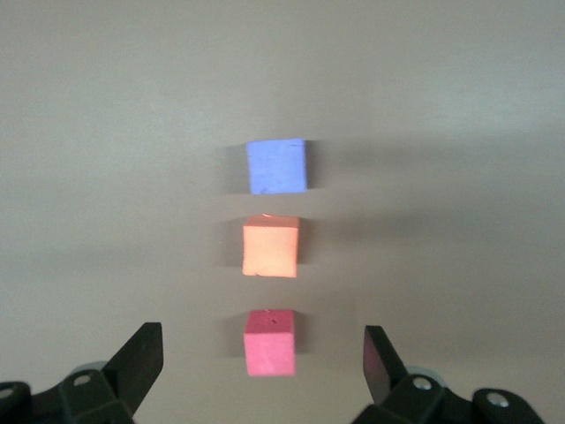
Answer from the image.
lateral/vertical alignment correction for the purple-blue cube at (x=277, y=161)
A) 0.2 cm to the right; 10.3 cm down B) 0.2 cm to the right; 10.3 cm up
B

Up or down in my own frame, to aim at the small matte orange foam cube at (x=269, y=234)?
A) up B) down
A

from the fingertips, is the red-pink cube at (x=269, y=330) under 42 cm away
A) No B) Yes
B

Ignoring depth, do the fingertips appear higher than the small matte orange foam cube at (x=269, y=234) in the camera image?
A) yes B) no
B

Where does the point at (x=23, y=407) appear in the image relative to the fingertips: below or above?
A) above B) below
B

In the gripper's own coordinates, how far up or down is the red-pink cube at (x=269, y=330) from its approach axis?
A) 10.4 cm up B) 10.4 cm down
B

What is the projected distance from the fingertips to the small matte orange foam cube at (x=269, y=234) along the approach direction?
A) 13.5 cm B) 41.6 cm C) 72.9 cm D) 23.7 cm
D

